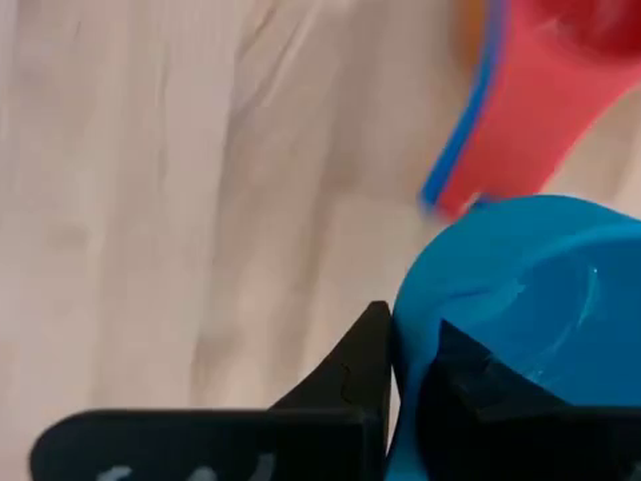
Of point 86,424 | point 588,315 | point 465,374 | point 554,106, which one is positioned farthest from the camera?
point 554,106

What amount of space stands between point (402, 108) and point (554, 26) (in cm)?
7.4

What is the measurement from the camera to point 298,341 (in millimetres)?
199

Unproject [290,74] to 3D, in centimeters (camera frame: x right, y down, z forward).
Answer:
(-1.2, -7.1, 18.7)

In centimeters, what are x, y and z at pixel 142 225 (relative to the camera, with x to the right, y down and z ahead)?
(-7.6, -0.7, 19.4)

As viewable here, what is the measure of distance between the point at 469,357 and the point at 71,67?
0.195 metres

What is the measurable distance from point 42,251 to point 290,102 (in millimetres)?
124

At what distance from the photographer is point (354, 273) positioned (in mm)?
196

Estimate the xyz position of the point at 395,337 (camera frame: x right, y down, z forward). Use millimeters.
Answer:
(16, 20, 88)

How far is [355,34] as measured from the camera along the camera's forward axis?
185 millimetres

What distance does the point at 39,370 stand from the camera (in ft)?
0.655

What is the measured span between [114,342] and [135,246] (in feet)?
0.145

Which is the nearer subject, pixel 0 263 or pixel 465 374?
pixel 465 374

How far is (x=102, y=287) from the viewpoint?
0.645ft

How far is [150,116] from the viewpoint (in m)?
0.189

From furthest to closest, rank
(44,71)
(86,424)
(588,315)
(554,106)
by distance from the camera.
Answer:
(44,71)
(554,106)
(588,315)
(86,424)

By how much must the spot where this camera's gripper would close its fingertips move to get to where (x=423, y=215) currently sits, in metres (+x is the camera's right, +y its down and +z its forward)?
(0.027, -0.031, 0.085)

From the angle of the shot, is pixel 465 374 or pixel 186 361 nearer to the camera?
pixel 465 374

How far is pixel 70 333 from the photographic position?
7.81 inches

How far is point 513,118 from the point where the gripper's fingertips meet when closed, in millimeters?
74

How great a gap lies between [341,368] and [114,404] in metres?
0.172

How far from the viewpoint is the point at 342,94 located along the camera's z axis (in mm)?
188

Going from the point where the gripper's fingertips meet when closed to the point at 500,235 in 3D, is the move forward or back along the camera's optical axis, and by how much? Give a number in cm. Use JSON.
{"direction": "back", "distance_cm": 2.4}

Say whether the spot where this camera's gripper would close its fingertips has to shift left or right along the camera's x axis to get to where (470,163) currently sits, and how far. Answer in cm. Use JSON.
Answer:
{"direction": "right", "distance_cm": 2.9}

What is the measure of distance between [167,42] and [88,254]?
9.6cm

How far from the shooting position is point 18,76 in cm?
18.8

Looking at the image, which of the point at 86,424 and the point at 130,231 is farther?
the point at 130,231
